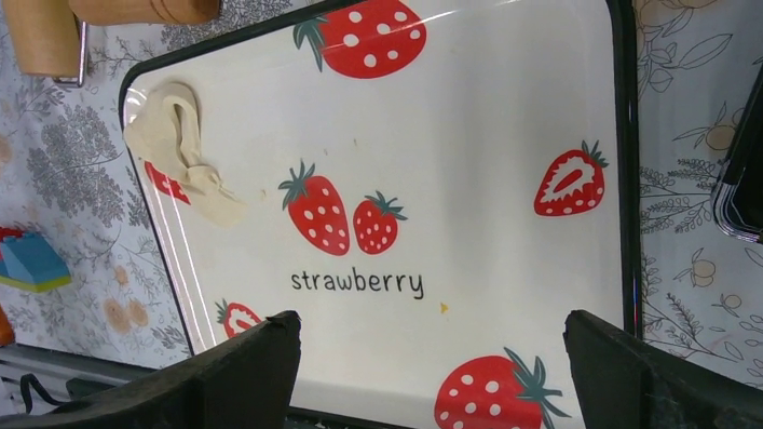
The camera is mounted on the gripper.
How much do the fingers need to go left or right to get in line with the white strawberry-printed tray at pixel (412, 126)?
Left by 0.5 inches.

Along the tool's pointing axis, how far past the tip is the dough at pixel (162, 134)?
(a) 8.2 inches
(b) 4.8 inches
(a)

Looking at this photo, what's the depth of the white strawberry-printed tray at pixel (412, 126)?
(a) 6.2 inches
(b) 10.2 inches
(b)

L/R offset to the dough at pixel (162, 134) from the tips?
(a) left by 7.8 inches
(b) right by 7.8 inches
(a)

